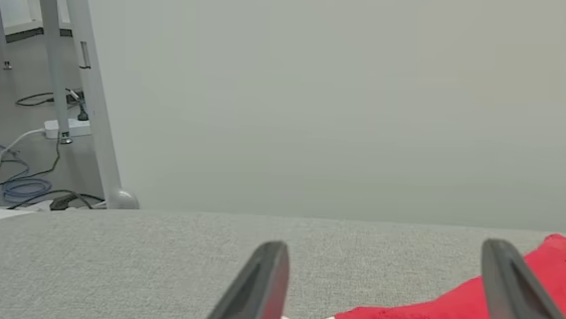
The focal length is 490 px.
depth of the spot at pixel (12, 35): 106.7 in.
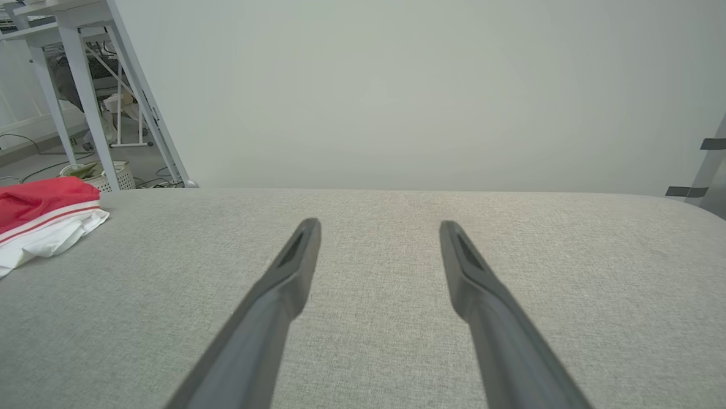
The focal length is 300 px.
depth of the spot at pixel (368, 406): 7.7 in.
